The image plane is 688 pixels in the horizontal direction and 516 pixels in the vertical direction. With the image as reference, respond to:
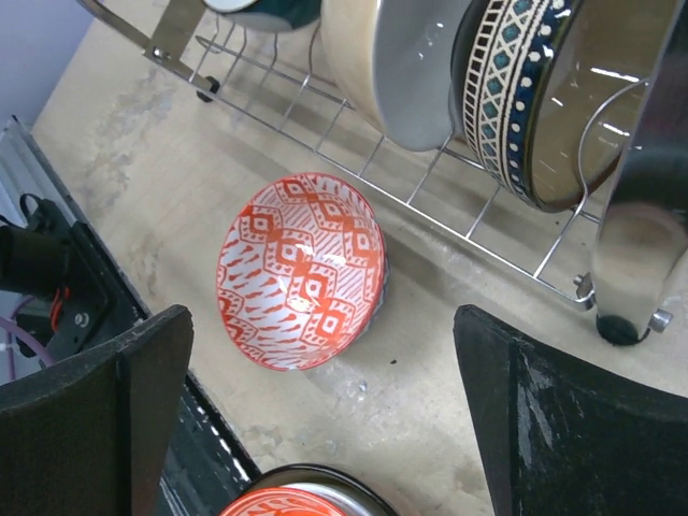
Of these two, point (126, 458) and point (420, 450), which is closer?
point (126, 458)

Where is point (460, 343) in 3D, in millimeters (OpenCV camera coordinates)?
(36, 27, 146)

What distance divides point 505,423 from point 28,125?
29.22 inches

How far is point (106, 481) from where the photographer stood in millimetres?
89

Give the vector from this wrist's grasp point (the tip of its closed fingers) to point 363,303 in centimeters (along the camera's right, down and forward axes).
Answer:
(1.9, 1.0, 13.9)

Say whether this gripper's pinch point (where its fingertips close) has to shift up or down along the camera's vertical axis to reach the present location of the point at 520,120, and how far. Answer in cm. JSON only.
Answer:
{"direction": "up", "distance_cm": 6.5}

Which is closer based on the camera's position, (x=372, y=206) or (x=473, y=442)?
(x=473, y=442)

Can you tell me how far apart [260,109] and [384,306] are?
208mm

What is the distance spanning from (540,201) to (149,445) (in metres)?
0.173

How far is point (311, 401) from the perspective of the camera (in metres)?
0.309

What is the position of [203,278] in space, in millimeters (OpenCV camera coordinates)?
(-117, 18, 384)

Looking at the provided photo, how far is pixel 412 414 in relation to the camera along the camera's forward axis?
0.274m

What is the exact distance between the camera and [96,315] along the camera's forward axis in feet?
1.392

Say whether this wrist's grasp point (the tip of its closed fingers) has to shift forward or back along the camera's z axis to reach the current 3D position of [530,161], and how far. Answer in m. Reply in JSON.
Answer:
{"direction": "forward", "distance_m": 0.024}

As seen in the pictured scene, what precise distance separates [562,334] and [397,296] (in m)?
0.096

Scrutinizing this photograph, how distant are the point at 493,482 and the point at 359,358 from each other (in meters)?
0.184

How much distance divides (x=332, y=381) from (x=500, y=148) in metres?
0.188

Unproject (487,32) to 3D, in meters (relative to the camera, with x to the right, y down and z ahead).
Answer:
(0.049, -0.078, 0.163)

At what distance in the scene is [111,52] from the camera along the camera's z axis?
543 millimetres

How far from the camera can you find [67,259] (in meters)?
0.456

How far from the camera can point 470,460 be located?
25.2 centimetres

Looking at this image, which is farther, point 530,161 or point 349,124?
point 349,124

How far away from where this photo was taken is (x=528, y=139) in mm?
167

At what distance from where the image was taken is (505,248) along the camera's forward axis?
269mm

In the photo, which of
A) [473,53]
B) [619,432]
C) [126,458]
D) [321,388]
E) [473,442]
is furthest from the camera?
[321,388]

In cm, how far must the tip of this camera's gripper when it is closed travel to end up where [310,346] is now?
14.5

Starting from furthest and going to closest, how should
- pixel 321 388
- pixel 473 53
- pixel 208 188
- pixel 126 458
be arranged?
1. pixel 208 188
2. pixel 321 388
3. pixel 473 53
4. pixel 126 458
